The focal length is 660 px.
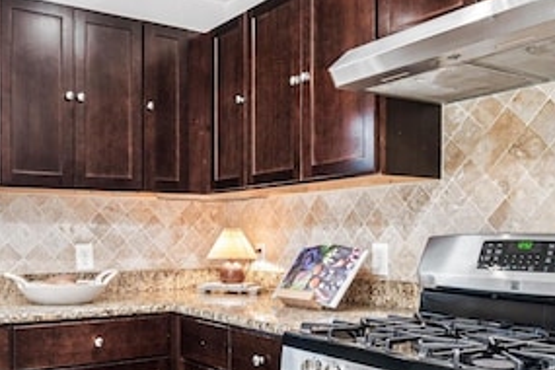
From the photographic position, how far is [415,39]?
188 centimetres

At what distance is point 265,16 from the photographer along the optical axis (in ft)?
9.43

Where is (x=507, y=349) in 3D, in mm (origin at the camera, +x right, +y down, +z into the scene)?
(553, 400, 1601)

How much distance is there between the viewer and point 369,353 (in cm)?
167

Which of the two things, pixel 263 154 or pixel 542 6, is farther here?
pixel 263 154

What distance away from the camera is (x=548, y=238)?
6.69 ft

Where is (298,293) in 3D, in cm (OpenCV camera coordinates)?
(8, 44, 265)

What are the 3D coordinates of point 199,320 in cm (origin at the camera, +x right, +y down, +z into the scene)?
(-31, 53, 256)

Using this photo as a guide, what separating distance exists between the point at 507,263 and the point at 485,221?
0.23 m

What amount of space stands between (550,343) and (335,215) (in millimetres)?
1364

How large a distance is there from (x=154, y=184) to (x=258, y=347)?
3.76ft

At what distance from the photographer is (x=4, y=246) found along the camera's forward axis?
2941 mm

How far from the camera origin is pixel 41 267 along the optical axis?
302 cm

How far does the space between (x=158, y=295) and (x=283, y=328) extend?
1282 mm

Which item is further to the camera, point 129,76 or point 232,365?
point 129,76

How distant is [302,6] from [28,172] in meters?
1.30

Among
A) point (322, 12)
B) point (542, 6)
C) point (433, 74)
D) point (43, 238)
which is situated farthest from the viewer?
point (43, 238)

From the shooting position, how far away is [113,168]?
2973mm

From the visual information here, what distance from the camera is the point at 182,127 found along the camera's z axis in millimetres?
3201

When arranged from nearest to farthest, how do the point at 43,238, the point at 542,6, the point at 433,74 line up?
the point at 542,6 → the point at 433,74 → the point at 43,238

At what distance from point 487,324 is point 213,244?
1.84 metres

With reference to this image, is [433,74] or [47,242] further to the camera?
[47,242]

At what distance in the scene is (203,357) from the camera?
252cm
